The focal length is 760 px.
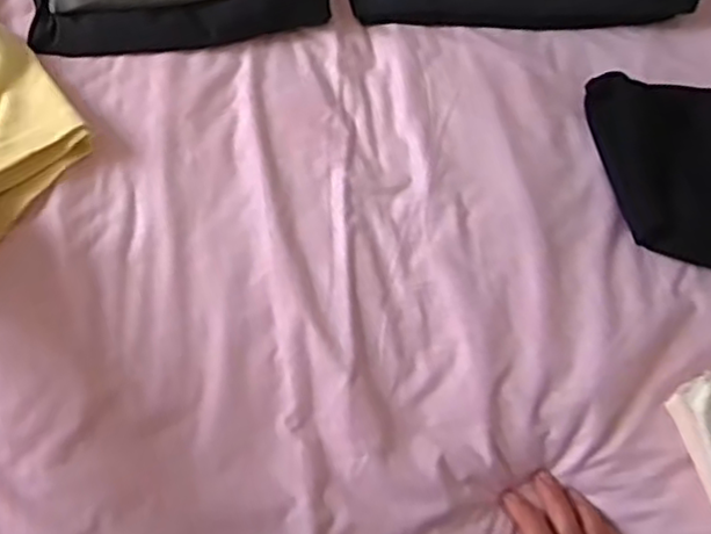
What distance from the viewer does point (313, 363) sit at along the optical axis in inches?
23.14

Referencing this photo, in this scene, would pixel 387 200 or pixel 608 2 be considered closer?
pixel 387 200

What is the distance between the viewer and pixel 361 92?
0.68 meters

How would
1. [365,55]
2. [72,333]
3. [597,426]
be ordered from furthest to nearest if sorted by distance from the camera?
[365,55]
[597,426]
[72,333]

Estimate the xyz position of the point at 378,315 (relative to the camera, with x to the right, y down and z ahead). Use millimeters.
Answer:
(13, 33, 614)

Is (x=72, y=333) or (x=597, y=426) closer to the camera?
(x=72, y=333)

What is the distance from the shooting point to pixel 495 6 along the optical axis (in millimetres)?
720

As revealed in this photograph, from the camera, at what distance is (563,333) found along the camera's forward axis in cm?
63.9

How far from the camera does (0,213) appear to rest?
55.9 cm

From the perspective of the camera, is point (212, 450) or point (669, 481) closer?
point (212, 450)

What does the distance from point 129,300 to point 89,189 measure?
9.5cm

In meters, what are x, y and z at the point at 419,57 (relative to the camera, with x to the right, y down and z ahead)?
(0.057, -0.196, 0.701)

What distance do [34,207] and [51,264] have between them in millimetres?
50

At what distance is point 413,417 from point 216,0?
0.38 meters

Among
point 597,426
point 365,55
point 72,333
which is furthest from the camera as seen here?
point 365,55

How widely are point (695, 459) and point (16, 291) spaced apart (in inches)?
19.91

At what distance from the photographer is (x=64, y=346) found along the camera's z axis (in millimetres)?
543

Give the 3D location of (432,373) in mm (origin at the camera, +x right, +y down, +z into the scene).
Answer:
(52, 75, 612)

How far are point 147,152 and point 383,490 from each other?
30.8 cm

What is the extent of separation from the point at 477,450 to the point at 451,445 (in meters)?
0.02

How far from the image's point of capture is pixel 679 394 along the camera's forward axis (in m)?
0.63

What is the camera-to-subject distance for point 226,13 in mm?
649

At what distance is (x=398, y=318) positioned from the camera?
0.62 m
